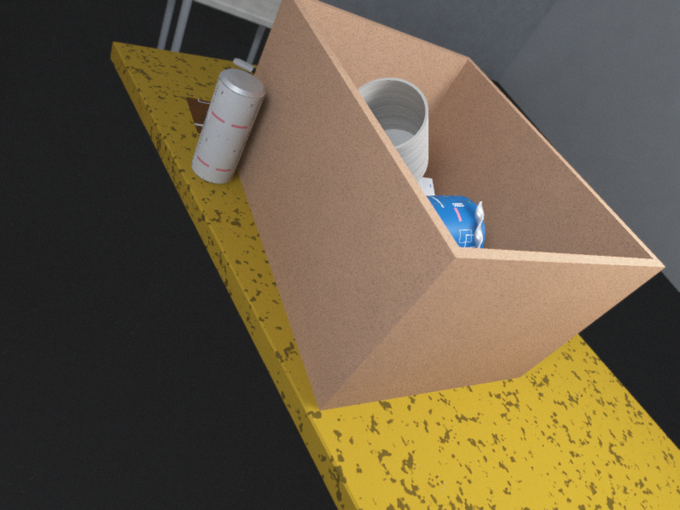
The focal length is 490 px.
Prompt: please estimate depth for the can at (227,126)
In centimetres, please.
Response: Approximately 55.1 centimetres.

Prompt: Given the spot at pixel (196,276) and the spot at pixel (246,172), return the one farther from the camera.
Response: The spot at pixel (196,276).

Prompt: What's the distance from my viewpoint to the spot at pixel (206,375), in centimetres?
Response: Approximately 121.4 centimetres.

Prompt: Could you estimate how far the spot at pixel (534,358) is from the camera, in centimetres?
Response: Approximately 57.8 centimetres.

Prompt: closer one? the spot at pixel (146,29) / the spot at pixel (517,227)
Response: The spot at pixel (517,227).

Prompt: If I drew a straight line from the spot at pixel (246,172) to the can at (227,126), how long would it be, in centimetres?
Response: Approximately 8.4 centimetres.

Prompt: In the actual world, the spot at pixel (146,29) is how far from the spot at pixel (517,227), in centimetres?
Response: Approximately 221.6 centimetres.

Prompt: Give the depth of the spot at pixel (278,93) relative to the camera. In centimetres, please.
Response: Approximately 55.5 centimetres.

